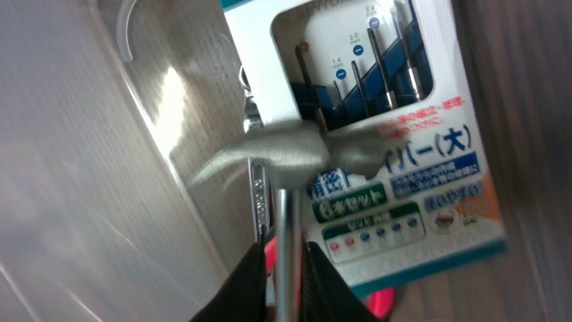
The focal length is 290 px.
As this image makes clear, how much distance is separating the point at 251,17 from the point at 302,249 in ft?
0.26

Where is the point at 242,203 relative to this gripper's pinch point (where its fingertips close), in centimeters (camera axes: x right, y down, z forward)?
(-2.3, -1.0, 6.8)

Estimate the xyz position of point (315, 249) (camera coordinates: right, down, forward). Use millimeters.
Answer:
(10, 27, 87)

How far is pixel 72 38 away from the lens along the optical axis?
0.15 m

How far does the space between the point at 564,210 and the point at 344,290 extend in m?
0.14

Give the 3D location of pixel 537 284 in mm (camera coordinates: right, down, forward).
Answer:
(130, 64, 147)

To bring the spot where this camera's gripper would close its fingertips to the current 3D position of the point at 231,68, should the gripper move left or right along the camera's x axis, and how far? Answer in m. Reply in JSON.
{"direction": "left", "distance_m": 0.026}

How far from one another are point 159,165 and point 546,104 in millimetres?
191

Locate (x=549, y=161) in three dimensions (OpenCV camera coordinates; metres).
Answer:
(0.121, 0.001, 0.130)

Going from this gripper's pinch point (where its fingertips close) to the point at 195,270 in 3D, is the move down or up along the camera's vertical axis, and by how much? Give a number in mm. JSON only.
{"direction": "down", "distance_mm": 35}

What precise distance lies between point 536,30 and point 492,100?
0.03m

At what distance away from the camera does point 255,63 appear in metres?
0.10

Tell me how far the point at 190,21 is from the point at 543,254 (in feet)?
0.68

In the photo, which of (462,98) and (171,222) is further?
(171,222)

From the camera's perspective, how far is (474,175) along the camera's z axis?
109 mm

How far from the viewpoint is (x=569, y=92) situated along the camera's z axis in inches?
4.80

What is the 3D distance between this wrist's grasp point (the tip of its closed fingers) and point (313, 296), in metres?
0.02

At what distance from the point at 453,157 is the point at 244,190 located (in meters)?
0.10

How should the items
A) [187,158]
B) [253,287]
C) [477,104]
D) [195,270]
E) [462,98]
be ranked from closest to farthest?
[253,287] < [462,98] < [477,104] < [187,158] < [195,270]

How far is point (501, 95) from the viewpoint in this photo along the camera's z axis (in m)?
0.13

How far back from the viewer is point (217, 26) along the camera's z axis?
0.457 feet

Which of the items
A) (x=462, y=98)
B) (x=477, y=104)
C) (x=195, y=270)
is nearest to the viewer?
(x=462, y=98)

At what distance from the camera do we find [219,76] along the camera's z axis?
146 mm

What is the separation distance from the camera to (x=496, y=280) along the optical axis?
150 millimetres

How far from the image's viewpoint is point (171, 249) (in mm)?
180

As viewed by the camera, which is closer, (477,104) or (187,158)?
(477,104)

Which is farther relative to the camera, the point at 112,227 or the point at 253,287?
the point at 112,227
